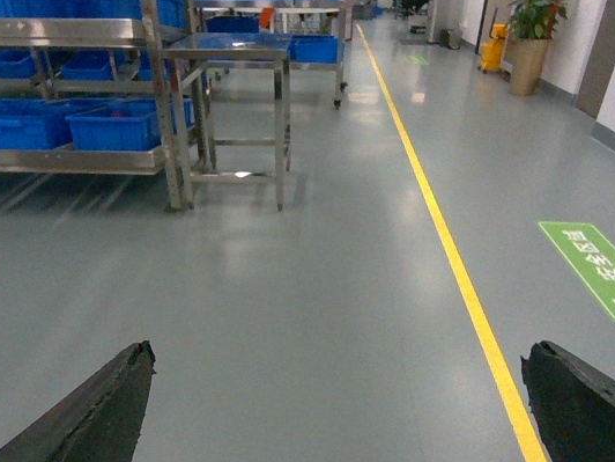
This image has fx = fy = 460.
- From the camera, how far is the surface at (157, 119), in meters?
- I'd estimate 2.247 m.
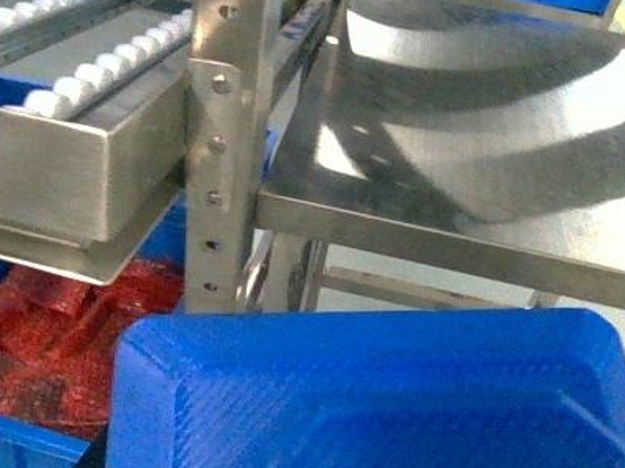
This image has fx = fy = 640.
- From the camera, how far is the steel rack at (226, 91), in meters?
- I'd estimate 0.439 m.
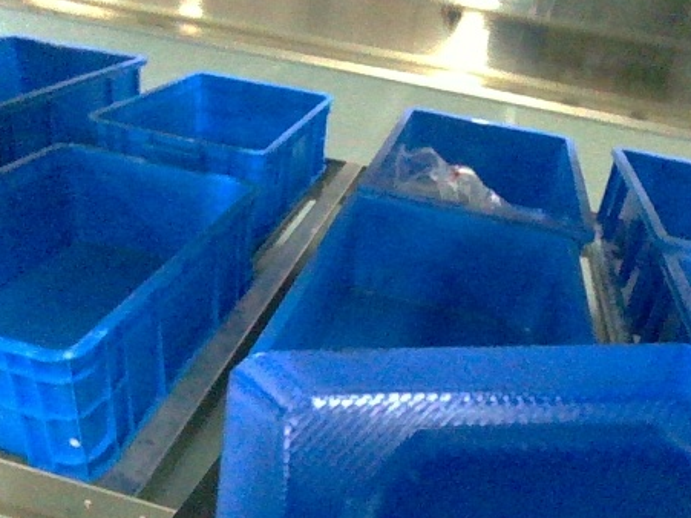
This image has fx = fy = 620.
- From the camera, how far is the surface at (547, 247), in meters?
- I'd estimate 0.864 m.
